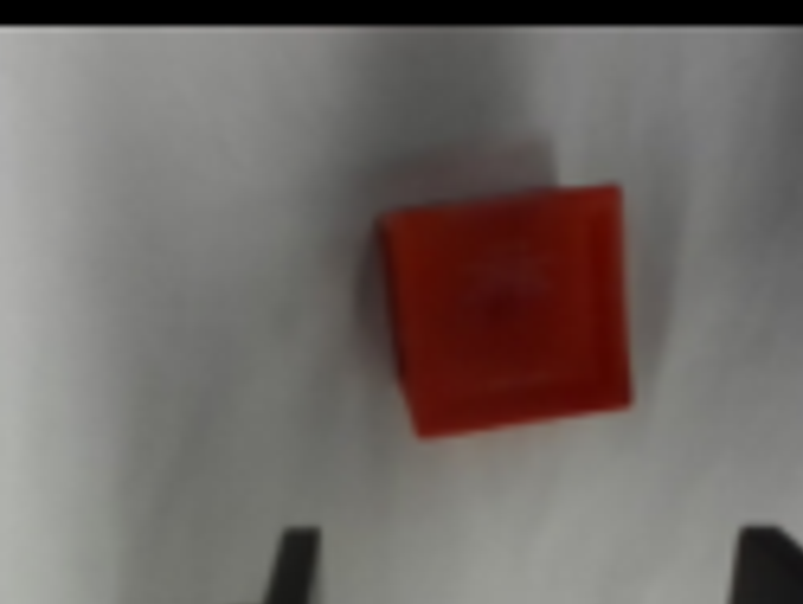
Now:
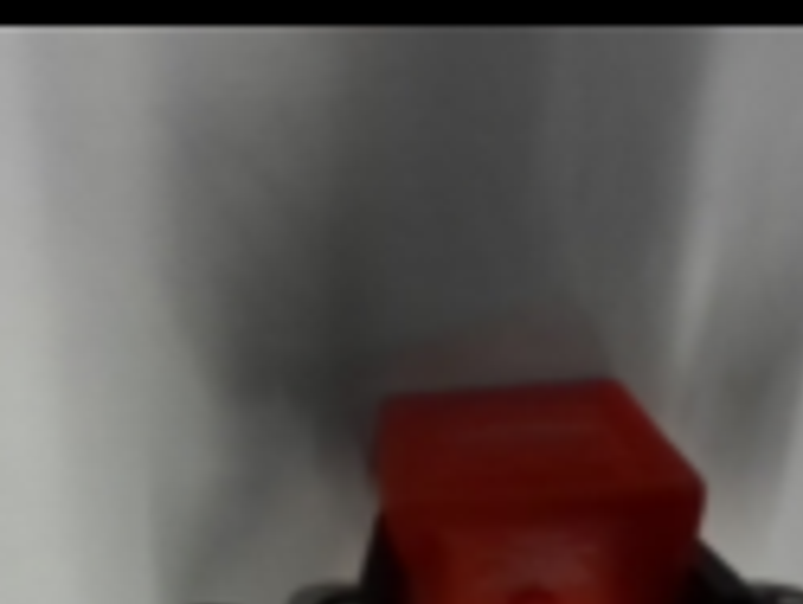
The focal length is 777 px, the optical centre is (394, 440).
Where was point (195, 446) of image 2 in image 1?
[248, 233]
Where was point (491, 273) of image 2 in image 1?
[486, 97]
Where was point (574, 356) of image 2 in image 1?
[546, 168]
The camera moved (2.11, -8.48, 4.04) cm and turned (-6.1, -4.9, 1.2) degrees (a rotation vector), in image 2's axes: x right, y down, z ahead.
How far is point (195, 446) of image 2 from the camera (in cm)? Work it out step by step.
In image 1: (248, 233)
Lens distortion: small
With the camera's turn undone = (248, 233) rotated by (6.1, 4.9, -1.2) degrees = (307, 147)
Shift in y = 147 - 446 = -299 px
Pixels from centre = 147 - 440 = -293 px
Depth = (focal length · move down - pixels from centre · move ahead) / shift = (777 · (-8.48) - (-293) · 4.04) / (-299) = (-6588.96 - (-1183.72)) / (-299) = -5405.24 / (-299) = 18.1 cm
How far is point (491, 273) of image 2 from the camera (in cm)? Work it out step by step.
In image 1: (486, 97)
Lens distortion: small
With the camera's turn undone = (486, 97) rotated by (6.1, 4.9, -1.2) degrees = (553, -16)
Shift in y = -16 - 273 = -289 px
Pixels from centre = -16 - 440 = -456 px
Depth = (focal length · move down - pixels from centre · move ahead) / shift = (777 · (-8.48) - (-456) · 4.04) / (-289) = (-6588.96 - (-1842.24)) / (-289) = -4746.72 / (-289) = 16.4 cm
